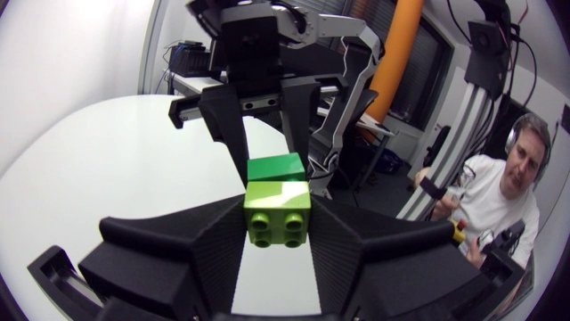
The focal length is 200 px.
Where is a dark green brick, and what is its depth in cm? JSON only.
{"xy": [275, 167], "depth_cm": 10.7}
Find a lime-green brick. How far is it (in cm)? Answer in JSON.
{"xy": [277, 212], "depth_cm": 8.9}
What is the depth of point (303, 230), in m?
0.094
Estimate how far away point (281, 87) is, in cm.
15.0
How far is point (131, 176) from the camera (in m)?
0.385
